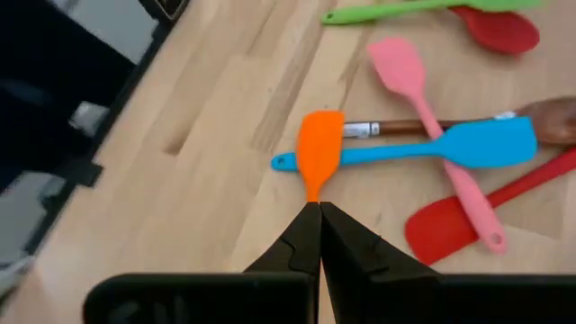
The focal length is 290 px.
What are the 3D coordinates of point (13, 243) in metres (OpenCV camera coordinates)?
(-0.265, 0.076, 0.277)

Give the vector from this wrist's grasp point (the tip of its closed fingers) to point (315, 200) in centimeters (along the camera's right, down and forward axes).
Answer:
(1.1, 1.1, 13.3)

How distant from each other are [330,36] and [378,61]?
2.72 inches

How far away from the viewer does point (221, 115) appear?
0.983ft

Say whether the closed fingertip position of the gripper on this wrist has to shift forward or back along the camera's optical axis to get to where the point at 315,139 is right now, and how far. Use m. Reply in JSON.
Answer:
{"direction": "forward", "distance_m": 0.146}

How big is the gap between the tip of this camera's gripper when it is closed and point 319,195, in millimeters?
144

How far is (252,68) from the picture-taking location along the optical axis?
31.5 centimetres

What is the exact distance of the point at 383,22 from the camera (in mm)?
309

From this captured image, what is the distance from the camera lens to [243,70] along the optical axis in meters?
0.316

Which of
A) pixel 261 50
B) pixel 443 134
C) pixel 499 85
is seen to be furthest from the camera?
pixel 261 50

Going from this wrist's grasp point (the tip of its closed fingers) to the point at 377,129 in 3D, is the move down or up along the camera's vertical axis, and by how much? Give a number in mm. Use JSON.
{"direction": "up", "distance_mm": 50}

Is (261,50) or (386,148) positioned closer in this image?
(386,148)

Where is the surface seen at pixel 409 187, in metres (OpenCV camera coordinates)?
(0.100, 0.019, 0.243)

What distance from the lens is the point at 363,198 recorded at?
0.246 m

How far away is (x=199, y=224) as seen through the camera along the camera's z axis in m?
0.260

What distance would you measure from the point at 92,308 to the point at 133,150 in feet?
0.986

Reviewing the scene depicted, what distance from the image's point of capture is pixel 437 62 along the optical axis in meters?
0.282

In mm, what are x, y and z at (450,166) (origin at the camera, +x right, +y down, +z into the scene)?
(127, 1, 230)

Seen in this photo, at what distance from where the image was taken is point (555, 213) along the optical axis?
0.717 ft

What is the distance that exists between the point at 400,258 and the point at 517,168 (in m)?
0.235

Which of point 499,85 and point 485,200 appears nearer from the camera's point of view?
point 485,200

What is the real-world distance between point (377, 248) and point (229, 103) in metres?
0.263

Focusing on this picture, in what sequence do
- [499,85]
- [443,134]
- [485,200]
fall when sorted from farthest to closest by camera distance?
[499,85], [443,134], [485,200]

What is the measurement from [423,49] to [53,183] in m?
0.403

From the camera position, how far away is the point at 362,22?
314mm

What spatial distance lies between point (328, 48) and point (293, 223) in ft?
0.877

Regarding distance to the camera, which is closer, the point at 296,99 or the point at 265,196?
the point at 265,196
